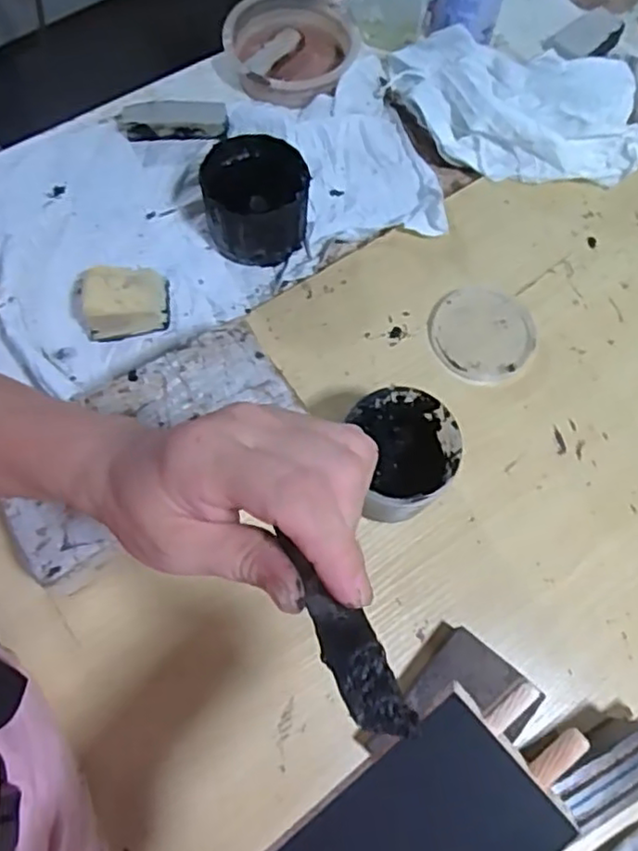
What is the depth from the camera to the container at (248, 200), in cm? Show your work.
Edges: (254, 134), (254, 266)
True size parallel to the image plane: about 11.1 cm
Size in the image = 266 - 134 = 132 px
Focal length: about 670 px
Depth = focal length * true size / size in the image = 670 * 11.1 / 132 = 56.3 cm
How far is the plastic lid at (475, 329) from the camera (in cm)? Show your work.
Edges: (428, 335), (536, 335)
True size parallel to the image plane: about 9.0 cm
Size in the image = 536 - 428 = 108 px
Depth = focal length * true size / size in the image = 670 * 9.0 / 108 = 55.8 cm
